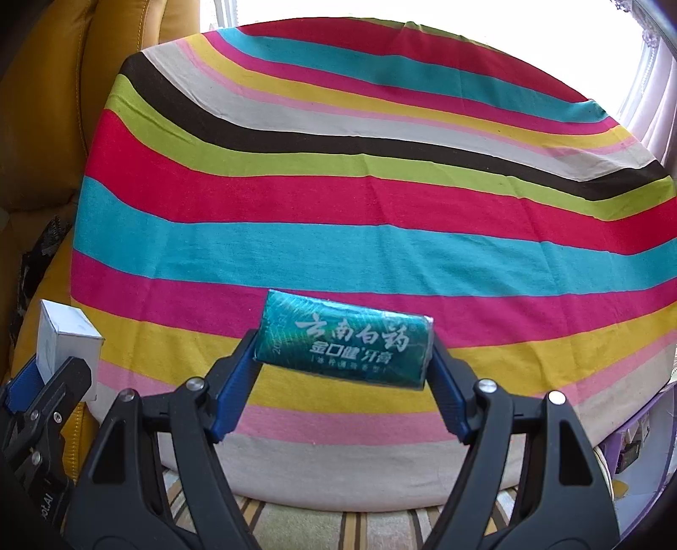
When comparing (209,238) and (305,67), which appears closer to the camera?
(209,238)

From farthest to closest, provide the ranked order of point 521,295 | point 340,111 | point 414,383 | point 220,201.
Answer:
point 340,111
point 220,201
point 521,295
point 414,383

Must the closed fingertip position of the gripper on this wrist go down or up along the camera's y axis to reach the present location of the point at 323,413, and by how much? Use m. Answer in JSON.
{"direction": "down", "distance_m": 0.060}

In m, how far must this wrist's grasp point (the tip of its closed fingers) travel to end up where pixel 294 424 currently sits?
0.08

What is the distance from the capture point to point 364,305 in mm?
187

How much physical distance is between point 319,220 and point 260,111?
209 millimetres

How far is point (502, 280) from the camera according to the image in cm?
19.7

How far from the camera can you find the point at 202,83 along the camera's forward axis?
0.813 feet

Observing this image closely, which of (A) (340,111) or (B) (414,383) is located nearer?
(B) (414,383)

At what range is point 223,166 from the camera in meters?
0.26

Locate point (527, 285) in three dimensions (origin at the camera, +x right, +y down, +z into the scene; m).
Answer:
(0.171, 0.020, 0.196)

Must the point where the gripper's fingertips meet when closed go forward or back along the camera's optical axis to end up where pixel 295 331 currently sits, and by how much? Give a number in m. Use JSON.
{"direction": "back", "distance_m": 0.036}

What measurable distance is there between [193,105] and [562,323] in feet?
1.54

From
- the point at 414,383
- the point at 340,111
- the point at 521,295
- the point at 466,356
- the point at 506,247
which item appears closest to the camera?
the point at 414,383

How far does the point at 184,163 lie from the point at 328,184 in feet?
0.55

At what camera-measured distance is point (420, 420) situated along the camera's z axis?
0.14m

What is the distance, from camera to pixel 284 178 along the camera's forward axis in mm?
258

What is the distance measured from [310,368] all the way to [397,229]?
0.528 feet

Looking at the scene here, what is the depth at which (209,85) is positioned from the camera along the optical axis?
258 mm

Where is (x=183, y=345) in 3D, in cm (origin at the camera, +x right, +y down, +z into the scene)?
(-12.2, 6.3, 16.5)

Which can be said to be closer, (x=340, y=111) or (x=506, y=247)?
(x=506, y=247)

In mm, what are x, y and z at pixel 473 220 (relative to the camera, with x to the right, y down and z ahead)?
(130, -43, 234)

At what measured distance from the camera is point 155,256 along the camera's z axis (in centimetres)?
20.1

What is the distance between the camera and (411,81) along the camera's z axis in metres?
0.37

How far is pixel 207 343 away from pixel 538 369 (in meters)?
0.26

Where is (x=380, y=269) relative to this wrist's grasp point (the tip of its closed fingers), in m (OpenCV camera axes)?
(0.029, -0.031, 0.074)

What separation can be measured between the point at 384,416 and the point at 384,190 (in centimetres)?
20.2
